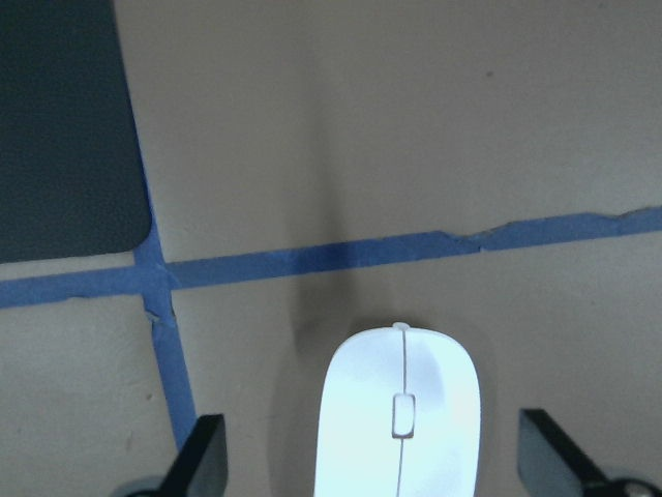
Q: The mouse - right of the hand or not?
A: Yes.
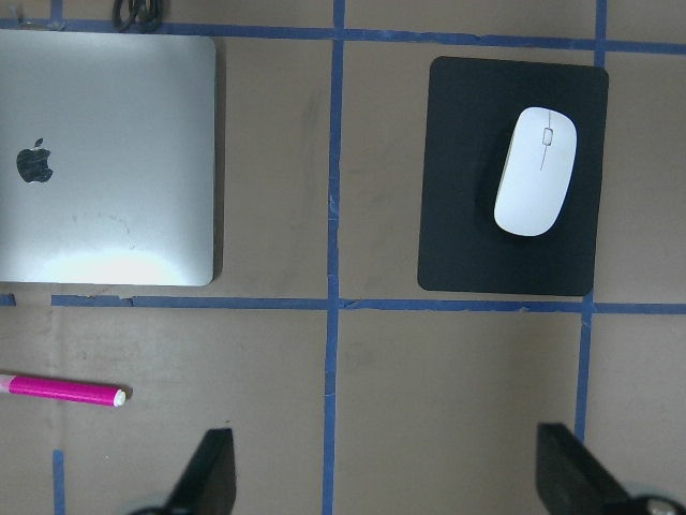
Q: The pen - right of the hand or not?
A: No.
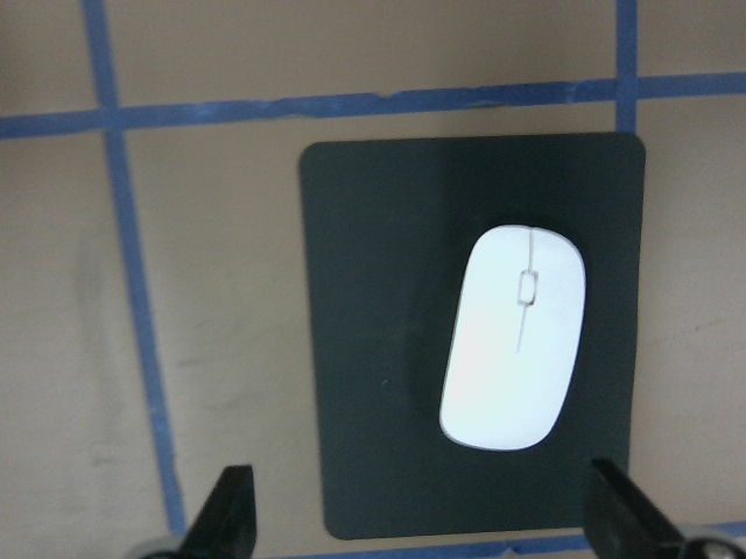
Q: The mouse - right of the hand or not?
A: Yes.
